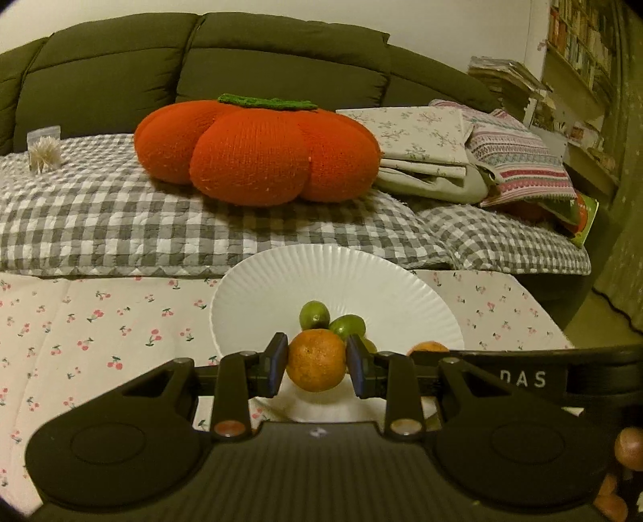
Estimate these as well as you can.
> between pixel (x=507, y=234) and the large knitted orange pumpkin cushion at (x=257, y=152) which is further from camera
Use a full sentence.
Checking pixel (x=507, y=234) against the large knitted orange pumpkin cushion at (x=257, y=152), the farther from the camera turns out to be pixel (x=507, y=234).
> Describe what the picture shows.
A black gripper reaches toward small green and orange fruits on a white plate, with a pumpkin-shaped cushion on a green sofa behind it.
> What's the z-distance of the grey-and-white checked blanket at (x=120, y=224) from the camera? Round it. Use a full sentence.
Along the camera's viewing axis, the grey-and-white checked blanket at (x=120, y=224) is 27cm out.
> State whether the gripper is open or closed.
It is open.
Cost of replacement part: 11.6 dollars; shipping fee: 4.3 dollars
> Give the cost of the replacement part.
11.6 dollars
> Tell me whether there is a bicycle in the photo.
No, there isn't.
